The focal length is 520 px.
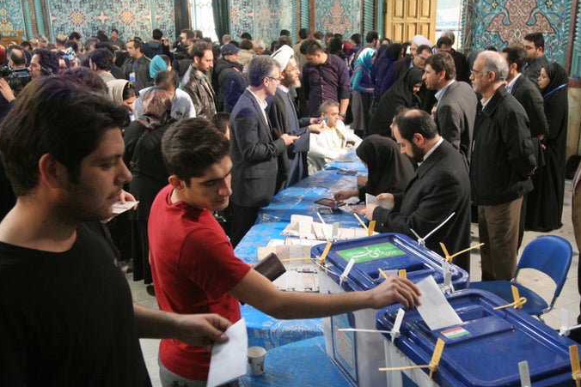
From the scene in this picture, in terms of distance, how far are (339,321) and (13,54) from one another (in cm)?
562

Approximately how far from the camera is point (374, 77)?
863 centimetres

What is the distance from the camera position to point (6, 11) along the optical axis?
14.9 meters

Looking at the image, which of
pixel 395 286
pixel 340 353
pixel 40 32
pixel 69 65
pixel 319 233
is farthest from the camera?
pixel 40 32

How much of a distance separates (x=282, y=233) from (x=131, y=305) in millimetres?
2031

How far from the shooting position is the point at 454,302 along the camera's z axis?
1626 millimetres

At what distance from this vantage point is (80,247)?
118cm

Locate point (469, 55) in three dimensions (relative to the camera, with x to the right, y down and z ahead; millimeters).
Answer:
(2485, -1919, 7215)

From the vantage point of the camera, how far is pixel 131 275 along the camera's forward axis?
4.78 meters

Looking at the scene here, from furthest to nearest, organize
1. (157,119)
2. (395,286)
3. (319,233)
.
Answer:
(157,119), (319,233), (395,286)

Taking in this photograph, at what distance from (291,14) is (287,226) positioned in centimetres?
1084

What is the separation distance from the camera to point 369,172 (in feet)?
13.0

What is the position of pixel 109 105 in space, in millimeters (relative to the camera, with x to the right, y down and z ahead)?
(-404, -196, 1171)

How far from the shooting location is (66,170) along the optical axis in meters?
1.09

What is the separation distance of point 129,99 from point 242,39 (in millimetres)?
6015

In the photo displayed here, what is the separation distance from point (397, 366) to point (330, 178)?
11.7 ft

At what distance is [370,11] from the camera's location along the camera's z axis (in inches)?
443

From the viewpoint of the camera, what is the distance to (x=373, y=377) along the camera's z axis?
1.75 m

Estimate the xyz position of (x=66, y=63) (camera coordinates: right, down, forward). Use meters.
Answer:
(-3.54, -2.05, 8.30)

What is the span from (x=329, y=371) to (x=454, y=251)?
133 cm

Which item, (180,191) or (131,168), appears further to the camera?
(131,168)

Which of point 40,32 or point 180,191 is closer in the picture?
point 180,191

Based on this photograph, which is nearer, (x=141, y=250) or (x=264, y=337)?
(x=264, y=337)
